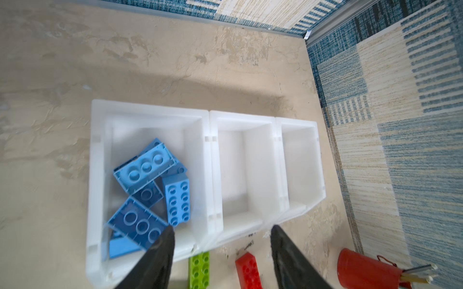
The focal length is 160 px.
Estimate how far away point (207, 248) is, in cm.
22.6
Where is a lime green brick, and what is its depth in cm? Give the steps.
Location: (198, 262)
Opposite edges: (189, 270), (209, 270)
Apparent size = 209 − 189 = 20 px
Real size ≈ 3.1 cm
Depth = focal length × real size ÷ apparent size = 160 × 3.1 ÷ 20 = 24.8 cm
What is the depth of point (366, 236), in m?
0.52
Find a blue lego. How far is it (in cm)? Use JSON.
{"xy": [123, 246], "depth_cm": 18.4}
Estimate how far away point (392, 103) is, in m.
0.41
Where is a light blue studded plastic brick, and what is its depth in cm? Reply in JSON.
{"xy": [139, 172], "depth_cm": 19.7}
